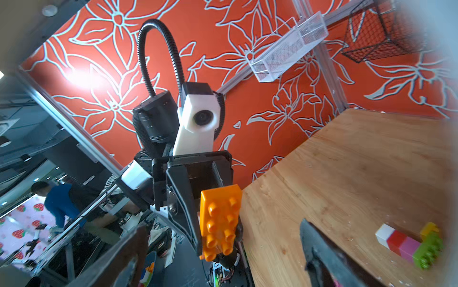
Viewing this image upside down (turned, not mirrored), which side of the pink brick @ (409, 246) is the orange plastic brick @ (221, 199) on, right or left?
Right

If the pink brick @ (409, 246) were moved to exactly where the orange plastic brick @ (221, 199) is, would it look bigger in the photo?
Yes

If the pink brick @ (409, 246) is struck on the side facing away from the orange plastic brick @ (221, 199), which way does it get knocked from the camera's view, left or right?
Left

